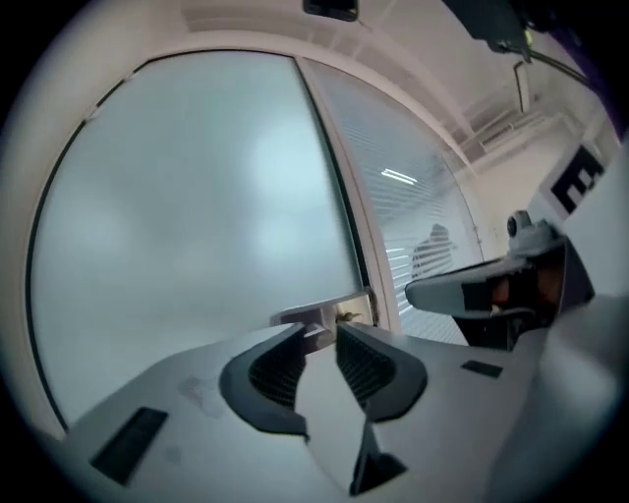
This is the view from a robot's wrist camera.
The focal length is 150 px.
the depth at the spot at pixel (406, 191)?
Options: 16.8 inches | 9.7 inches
16.8 inches
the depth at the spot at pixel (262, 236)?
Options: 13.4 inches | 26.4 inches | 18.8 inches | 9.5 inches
9.5 inches
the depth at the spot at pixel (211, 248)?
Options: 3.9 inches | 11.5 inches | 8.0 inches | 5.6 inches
8.0 inches
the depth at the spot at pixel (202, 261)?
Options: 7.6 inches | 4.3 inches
7.6 inches
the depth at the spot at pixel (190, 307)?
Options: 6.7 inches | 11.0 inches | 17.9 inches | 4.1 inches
6.7 inches
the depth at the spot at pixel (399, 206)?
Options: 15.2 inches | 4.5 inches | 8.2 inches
15.2 inches
